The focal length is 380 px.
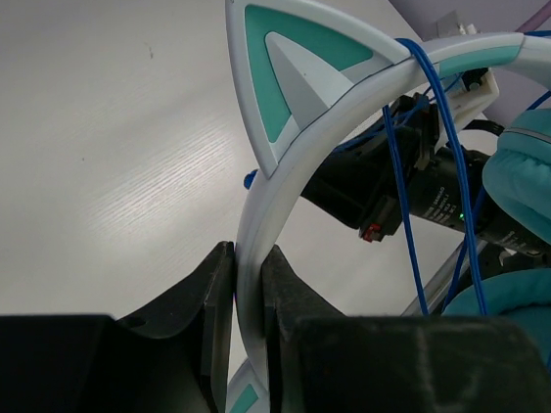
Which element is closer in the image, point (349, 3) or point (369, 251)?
point (369, 251)

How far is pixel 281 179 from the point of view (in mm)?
115

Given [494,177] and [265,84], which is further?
[494,177]

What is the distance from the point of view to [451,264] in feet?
1.941

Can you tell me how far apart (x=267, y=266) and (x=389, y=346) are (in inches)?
3.31

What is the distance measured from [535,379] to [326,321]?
0.056ft

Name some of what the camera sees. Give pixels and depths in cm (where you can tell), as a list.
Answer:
- thin blue cord (397,163)
- headband (262,203): 11.8 cm

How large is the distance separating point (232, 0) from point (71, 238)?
41.0 cm

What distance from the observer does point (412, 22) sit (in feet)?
2.369

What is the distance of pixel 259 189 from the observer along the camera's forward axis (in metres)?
0.119

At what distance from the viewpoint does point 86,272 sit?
428 mm

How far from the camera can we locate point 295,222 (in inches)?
20.96

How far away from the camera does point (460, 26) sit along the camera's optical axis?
0.237 m

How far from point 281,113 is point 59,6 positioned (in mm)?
548

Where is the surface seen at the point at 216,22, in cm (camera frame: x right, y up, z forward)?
(-9.0, 28.1, 58.1)

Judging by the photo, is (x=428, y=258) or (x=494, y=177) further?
(x=428, y=258)

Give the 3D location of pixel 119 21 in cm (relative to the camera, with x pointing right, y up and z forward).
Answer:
(-21.9, 26.1, 52.8)

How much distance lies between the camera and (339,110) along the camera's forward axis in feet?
0.363
